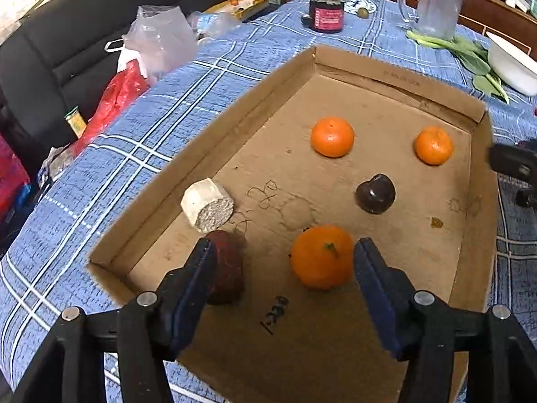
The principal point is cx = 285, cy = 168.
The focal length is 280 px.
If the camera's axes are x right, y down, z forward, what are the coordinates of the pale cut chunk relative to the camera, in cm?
-4.6, 2.3, 16.2
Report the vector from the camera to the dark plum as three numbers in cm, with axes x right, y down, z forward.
5.9, 1.6, 17.6
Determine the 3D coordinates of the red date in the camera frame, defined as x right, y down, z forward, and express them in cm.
-3.2, 5.1, 13.9
